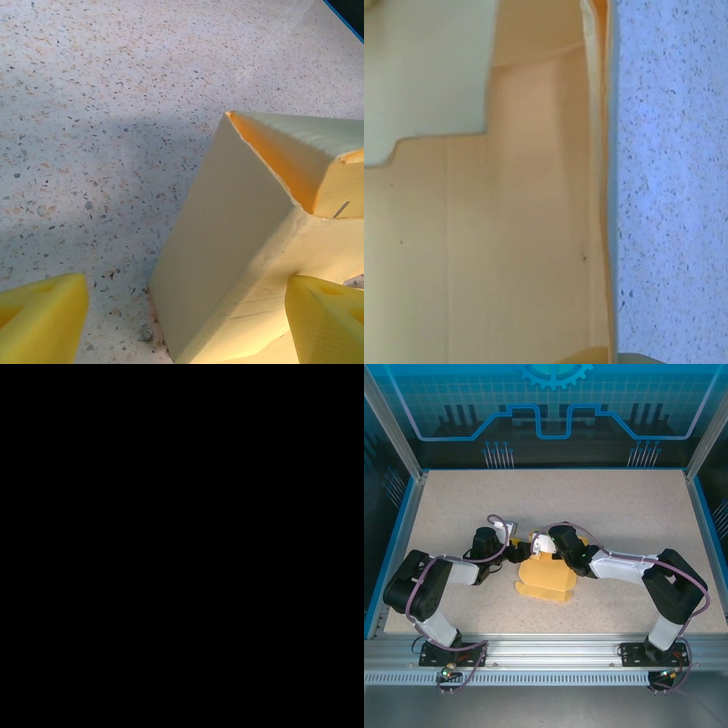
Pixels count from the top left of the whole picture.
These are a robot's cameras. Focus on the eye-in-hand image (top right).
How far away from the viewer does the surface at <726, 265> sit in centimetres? about 36.3 centimetres
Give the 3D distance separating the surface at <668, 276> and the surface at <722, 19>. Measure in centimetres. about 21.8 centimetres
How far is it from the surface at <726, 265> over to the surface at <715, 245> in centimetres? about 2.7 centimetres
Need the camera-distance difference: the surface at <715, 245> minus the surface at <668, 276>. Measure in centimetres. about 4.9 centimetres
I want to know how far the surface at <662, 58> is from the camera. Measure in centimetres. about 30.1 centimetres
